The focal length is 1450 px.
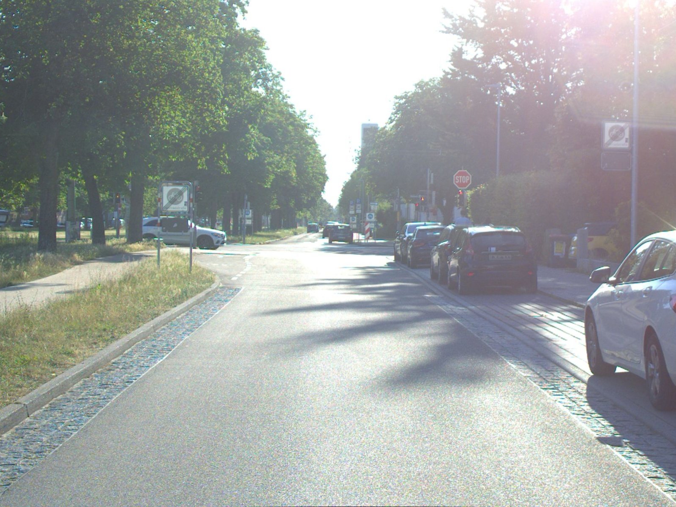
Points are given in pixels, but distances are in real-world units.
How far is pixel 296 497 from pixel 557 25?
192 feet

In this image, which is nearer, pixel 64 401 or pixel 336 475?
pixel 336 475

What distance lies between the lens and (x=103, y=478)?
27.5 ft

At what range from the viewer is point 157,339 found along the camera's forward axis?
58.2 feet

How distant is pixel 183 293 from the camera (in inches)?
976

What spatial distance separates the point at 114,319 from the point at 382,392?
292 inches

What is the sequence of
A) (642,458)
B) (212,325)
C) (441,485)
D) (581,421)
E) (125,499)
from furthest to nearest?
(212,325) → (581,421) → (642,458) → (441,485) → (125,499)

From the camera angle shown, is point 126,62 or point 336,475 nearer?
point 336,475

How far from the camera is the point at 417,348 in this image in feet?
55.6

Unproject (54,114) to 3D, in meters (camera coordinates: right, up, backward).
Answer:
(-8.74, 4.25, -44.66)

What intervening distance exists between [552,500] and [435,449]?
1.62 meters

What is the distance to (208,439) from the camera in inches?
390

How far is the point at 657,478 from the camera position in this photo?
8.81m

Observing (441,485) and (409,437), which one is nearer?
(441,485)

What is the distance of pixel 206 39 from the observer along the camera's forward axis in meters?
43.1

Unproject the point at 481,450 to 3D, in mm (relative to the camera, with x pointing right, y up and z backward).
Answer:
(949, -1297, -9608)

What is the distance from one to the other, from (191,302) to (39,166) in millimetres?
29068

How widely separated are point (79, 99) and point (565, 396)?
30369mm

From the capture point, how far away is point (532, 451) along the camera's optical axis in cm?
962

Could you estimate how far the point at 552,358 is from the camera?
16.3 meters

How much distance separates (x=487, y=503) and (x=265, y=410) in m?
3.80

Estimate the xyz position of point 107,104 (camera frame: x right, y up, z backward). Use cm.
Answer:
(-601, 387, -3787)

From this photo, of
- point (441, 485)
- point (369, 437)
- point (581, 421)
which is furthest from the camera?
point (581, 421)
